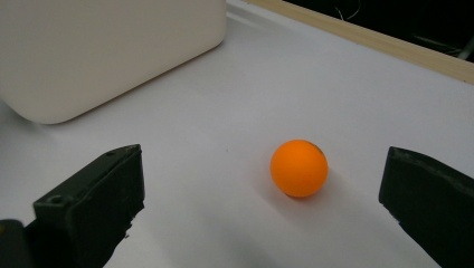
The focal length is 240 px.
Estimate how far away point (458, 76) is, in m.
0.304
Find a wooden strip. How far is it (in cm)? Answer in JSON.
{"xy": [424, 57], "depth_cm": 33.0}
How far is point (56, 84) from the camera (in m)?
0.205
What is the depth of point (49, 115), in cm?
21.8
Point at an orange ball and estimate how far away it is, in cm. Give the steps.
Position in the image: (299, 164)
Edges: (278, 147), (319, 188)
Size in the image = √((319 - 278)² + (188 - 147)²) = 58 px
Actual size ≈ 3.8 cm
Distance from the camera = focal length × actual size / size in the image = 240 × 3.8 / 58 = 15.7 cm
